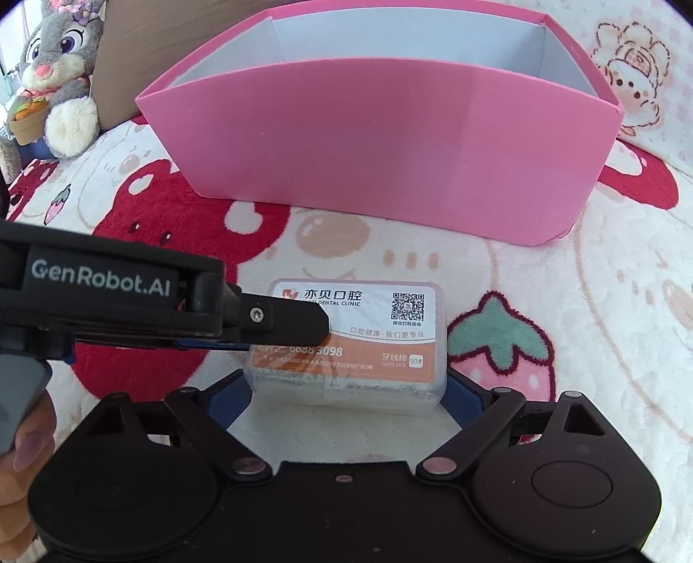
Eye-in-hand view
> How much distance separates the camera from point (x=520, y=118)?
Somewhere near 10.6 cm.
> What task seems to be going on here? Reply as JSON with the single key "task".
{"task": "picking up the small plastic case, perhaps to put it in the pink box"}
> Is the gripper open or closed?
The gripper is partly open, with its jaws on either side of a small plastic case.
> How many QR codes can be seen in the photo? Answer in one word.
One
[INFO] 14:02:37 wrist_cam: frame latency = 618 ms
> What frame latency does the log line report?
The log line reports a frame latency of 618 ms.
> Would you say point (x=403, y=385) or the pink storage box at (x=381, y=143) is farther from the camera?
The pink storage box at (x=381, y=143).
